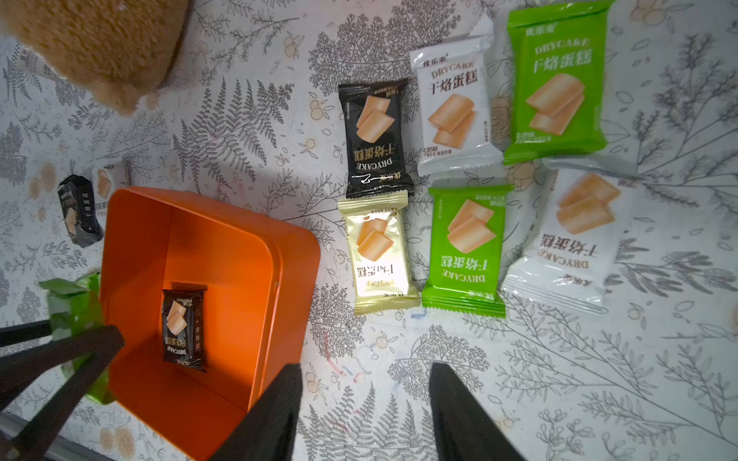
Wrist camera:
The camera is 0.199 m above the table.
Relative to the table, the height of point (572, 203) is 0.017 m.
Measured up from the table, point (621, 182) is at 0.017 m.
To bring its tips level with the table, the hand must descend 0.111 m.
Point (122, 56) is 0.055 m above the table.
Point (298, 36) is 0.000 m above the table.
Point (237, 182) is 0.000 m above the table.
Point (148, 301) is 0.018 m above the table.
